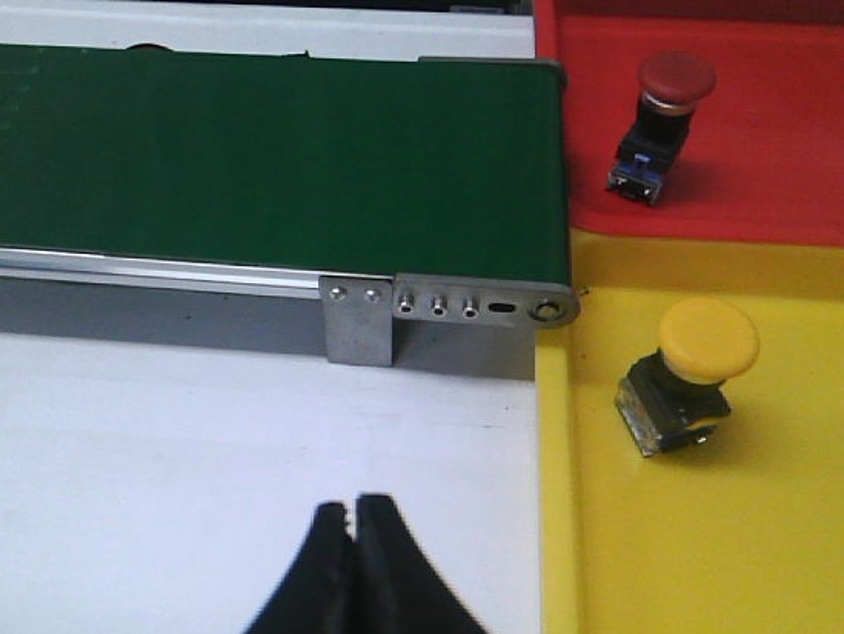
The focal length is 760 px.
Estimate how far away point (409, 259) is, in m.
0.34
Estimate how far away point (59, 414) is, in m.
0.38
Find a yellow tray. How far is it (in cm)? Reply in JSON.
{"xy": [695, 560], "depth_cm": 32.5}
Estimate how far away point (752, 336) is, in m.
0.30
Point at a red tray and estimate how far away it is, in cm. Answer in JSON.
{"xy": [757, 176], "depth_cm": 45.0}
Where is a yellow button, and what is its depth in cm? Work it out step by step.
Position in the image: (709, 339)
Opposite edges: (709, 297), (709, 383)
Apparent span = 383 - 297 = 86 px
Actual span ≈ 3.6 cm
Depth = focal length × actual span / apparent span = 760 × 3.6 / 86 = 31.8 cm
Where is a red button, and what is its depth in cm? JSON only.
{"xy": [678, 77], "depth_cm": 38.5}
